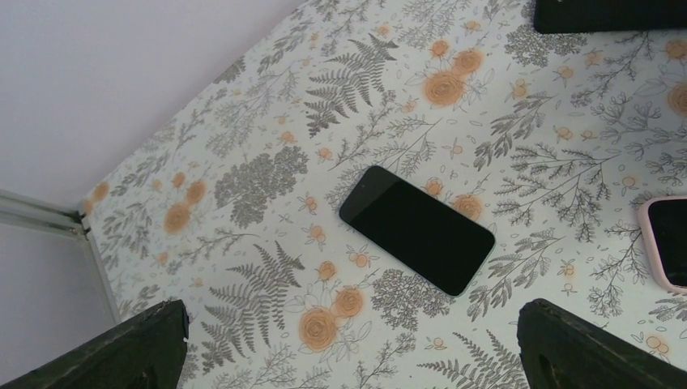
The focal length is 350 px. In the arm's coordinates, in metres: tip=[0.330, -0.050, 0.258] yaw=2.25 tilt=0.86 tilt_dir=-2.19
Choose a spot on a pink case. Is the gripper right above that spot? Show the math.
Pink case: pixel (642, 214)
Going straight down, the gripper lands at: (436, 328)
Error right in the picture ≈ 0.178 m
Error up in the picture ≈ 0.085 m
Picture right, in the arm's axes = (cos(yaw), sin(yaw)) = (cos(2.25), sin(2.25)) = (-0.628, 0.778)
Picture up, in the arm's axes = (-sin(yaw), cos(yaw)) = (-0.778, -0.628)
Move = error right × picture right + error up × picture up = 0.178 × (-0.628, 0.778) + 0.085 × (-0.778, -0.628) = (-0.178, 0.085) m
Target = tip + move = (0.330, -0.050) + (-0.178, 0.085) = (0.152, 0.035) m
Distance to move = √((-0.178)² + 0.085²) = 0.197 m
Lined up (within 0.02 m)? 0.197 ≥ 0.02, so no
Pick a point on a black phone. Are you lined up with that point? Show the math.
Black phone: pixel (420, 231)
Going straight down, the gripper lands at: (436, 328)
Error right in the picture ≈ -0.005 m
Error up in the picture ≈ 0.088 m
Picture right, in the arm's axes = (cos(yaw), sin(yaw)) = (cos(2.25), sin(2.25)) = (-0.628, 0.778)
Picture up, in the arm's axes = (-sin(yaw), cos(yaw)) = (-0.778, -0.628)
Move = error right × picture right + error up × picture up = -0.005 × (-0.628, 0.778) + 0.088 × (-0.778, -0.628) = (-0.065, -0.059) m
Target = tip + move = (0.330, -0.050) + (-0.065, -0.059) = (0.265, -0.109) m
Distance to move = √((-0.065)² + (-0.059)²) = 0.088 m
Lined up (within 0.02 m)? 0.088 ≥ 0.02, so no
